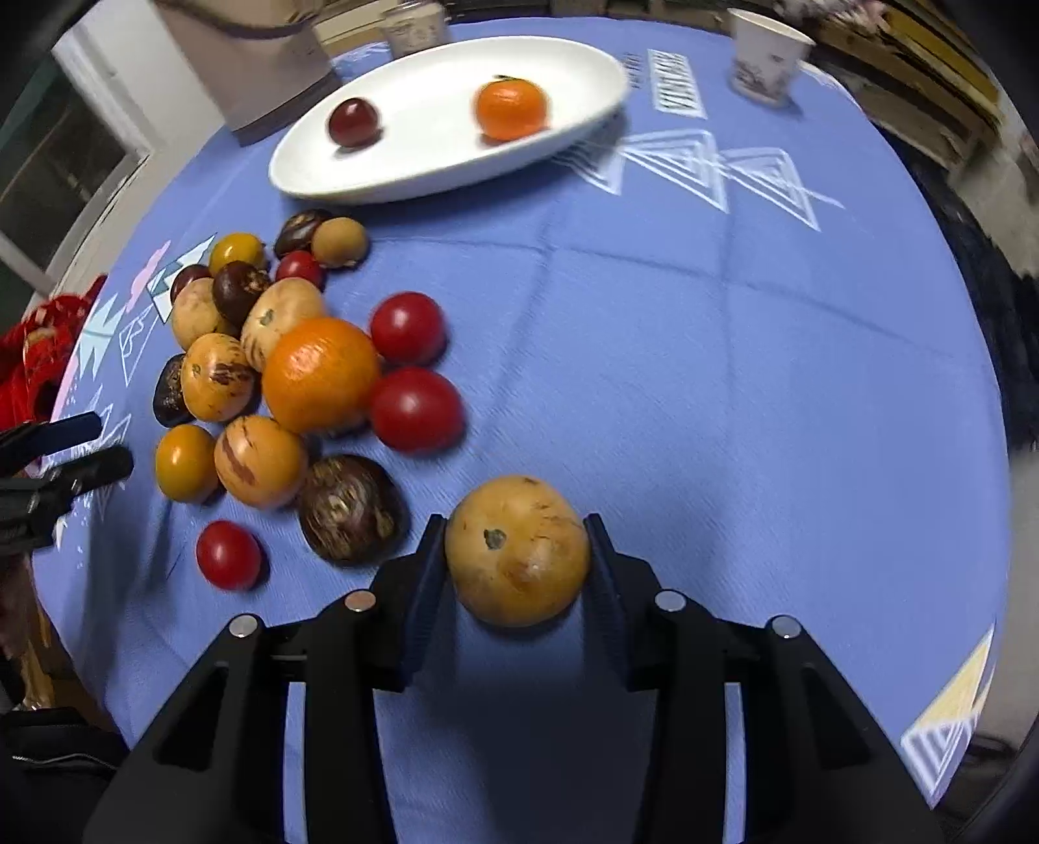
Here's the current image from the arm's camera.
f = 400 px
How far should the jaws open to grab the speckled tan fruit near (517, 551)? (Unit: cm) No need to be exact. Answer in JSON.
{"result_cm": 4}
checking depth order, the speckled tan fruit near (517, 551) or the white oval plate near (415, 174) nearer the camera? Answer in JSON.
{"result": "speckled tan fruit"}
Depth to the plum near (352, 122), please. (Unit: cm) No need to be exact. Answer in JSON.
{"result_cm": 20}
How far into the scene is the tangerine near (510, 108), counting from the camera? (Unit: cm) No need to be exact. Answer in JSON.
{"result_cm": 17}
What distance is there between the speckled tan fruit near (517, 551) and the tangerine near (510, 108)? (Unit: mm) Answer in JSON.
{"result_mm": 221}
